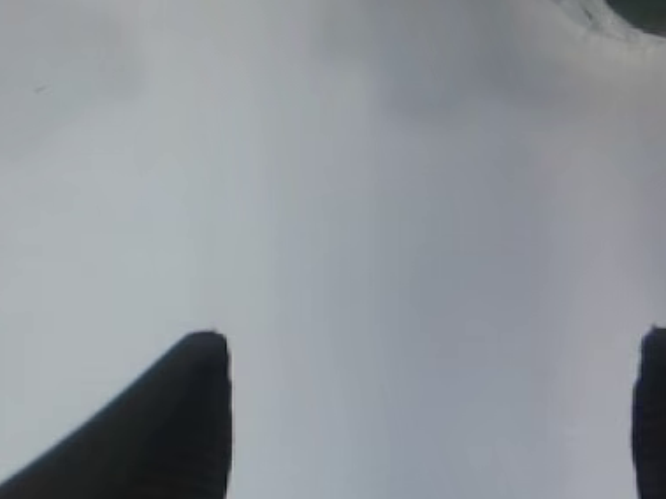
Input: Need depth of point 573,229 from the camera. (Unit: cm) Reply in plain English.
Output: The depth is 29.0 centimeters.
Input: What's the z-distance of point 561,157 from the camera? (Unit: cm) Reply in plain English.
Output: 28.8 centimeters from the camera.
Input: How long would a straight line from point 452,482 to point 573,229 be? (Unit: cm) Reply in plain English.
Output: My estimate is 9.3 centimeters.
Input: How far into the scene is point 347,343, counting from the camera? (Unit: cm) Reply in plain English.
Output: 28.2 centimeters, roughly.
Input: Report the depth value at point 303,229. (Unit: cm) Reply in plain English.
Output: I'd estimate 27.8 centimeters.
